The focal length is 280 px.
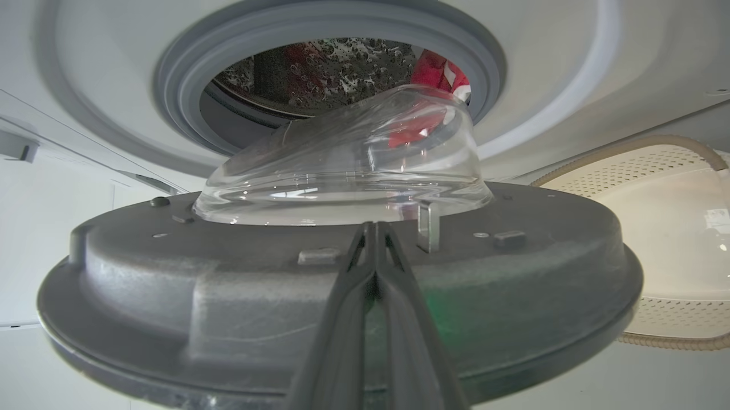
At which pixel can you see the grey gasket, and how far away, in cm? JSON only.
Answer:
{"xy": [182, 97], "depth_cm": 22.7}

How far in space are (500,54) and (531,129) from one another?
0.121m

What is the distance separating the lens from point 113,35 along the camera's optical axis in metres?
0.160

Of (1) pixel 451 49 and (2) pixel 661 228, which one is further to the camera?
(2) pixel 661 228

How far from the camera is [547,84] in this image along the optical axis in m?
0.205

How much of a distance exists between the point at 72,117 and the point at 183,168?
14.7 centimetres

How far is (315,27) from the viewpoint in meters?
0.161

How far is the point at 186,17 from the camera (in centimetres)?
15.1

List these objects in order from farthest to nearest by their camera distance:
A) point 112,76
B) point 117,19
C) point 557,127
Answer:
point 557,127, point 112,76, point 117,19

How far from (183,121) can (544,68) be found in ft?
1.028

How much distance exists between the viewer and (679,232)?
1.114ft

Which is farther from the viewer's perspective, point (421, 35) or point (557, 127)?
point (557, 127)

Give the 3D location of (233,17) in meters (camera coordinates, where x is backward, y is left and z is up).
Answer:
(-0.153, 0.073, 0.115)

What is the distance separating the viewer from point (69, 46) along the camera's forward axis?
0.542 feet

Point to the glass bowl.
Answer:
(342, 171)

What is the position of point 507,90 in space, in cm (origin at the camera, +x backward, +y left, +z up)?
(-21.8, -11.2, 10.5)

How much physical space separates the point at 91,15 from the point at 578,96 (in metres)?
0.324

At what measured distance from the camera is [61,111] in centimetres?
21.5

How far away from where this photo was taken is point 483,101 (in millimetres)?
234
